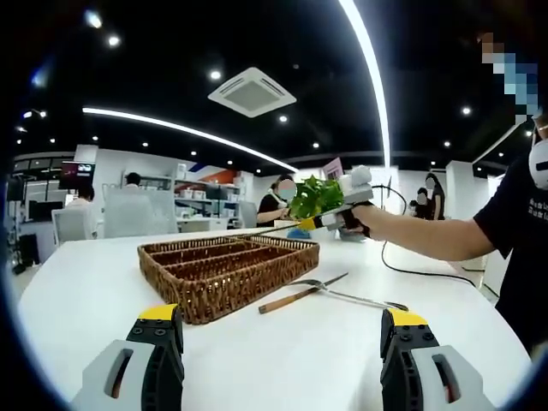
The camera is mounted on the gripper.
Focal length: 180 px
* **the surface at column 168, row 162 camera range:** 4.01 m
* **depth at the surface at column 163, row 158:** 3.89 m
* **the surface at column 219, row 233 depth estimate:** 1.01 m
